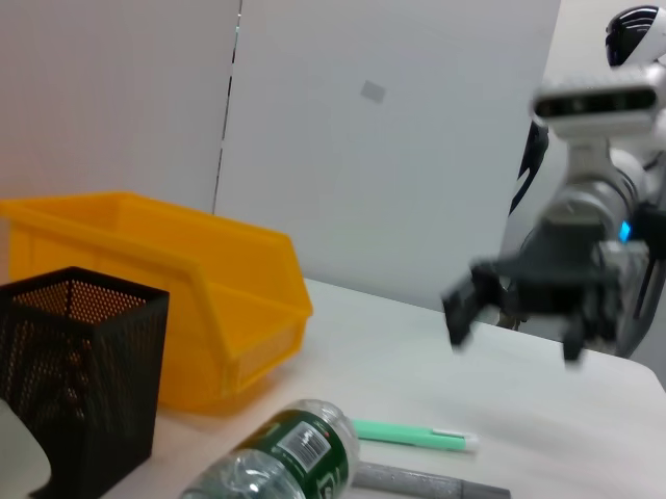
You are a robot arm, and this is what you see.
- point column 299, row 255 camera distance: 89.2cm
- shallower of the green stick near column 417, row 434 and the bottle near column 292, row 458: the bottle
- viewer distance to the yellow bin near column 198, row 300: 43.3cm
